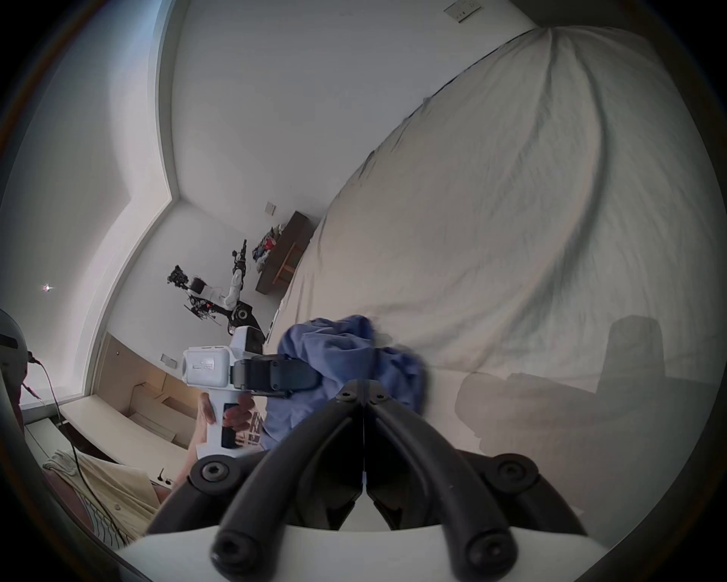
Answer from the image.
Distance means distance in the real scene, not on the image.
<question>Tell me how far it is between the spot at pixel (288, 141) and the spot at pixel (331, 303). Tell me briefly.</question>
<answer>Estimated: 139.9 cm.</answer>
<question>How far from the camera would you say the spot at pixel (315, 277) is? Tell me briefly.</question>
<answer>Roughly 75.8 cm from the viewpoint.</answer>
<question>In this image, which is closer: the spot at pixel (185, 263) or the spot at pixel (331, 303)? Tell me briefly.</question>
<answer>That's the spot at pixel (331, 303).</answer>
